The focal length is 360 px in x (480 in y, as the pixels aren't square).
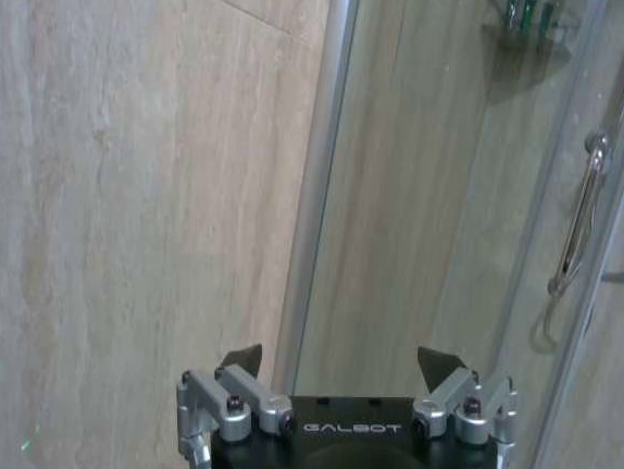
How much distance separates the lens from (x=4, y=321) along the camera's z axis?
417mm

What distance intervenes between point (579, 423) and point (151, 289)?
1.238 metres

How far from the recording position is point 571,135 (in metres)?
0.415

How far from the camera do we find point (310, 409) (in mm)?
135

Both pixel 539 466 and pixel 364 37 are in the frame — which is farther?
pixel 364 37

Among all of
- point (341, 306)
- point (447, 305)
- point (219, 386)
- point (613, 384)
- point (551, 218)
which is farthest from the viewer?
point (613, 384)

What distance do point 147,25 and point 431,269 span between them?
1.498ft

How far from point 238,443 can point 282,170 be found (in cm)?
53.6

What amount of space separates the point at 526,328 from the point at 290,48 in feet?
1.540

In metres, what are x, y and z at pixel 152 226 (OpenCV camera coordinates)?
(-0.222, -0.008, 0.505)

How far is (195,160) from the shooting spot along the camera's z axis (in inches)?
20.58

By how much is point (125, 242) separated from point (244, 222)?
185 mm

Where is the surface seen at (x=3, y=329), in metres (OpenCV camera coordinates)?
(-0.352, 0.081, 0.418)

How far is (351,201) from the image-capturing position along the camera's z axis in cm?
63.8

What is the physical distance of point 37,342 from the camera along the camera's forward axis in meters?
0.444

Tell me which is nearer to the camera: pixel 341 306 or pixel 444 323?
pixel 444 323

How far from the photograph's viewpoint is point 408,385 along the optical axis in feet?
1.869

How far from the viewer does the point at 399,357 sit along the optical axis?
0.578 m

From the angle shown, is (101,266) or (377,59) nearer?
(101,266)

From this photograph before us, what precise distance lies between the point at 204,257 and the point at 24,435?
0.277 metres

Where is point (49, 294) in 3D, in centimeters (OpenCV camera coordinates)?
(-31.7, 5.4, 44.0)

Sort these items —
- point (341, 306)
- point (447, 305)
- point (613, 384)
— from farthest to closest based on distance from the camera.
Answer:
point (613, 384) > point (341, 306) > point (447, 305)

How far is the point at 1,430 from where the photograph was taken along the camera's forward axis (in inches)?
17.42
